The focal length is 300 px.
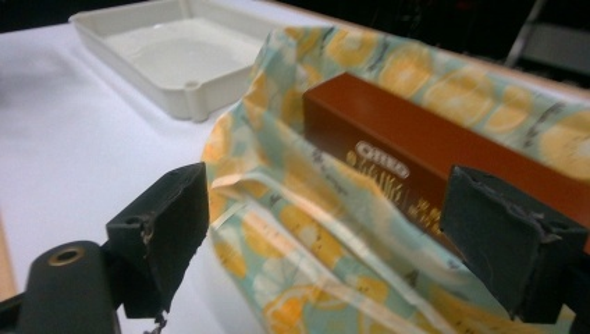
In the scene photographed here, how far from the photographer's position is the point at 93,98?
0.335 meters

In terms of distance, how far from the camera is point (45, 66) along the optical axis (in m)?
0.395

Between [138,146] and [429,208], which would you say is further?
[138,146]

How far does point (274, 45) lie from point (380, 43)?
0.106m

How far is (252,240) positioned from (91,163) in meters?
0.168

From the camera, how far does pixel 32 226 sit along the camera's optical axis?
0.204 meters

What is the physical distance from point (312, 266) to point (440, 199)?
3.20 inches

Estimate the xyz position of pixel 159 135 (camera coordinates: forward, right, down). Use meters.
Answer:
(0.282, -0.126, -0.029)

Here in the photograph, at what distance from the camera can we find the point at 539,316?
6.4 cm

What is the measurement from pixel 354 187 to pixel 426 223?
0.084 m

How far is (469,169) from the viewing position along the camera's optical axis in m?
0.086

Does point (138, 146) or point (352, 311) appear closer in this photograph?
point (352, 311)

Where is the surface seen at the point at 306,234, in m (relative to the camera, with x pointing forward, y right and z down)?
(0.175, 0.007, 0.039)

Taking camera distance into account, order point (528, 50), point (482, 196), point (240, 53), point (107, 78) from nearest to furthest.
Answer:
point (482, 196) < point (107, 78) < point (240, 53) < point (528, 50)

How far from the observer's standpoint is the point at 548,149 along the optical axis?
17.1cm

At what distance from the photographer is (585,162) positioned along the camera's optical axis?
158mm

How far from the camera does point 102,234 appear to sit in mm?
199

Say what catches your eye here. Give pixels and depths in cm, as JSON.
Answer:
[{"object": "long brown box", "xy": [447, 148], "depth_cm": 17.8}, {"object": "white tray", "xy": [173, 91], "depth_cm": 27.2}]
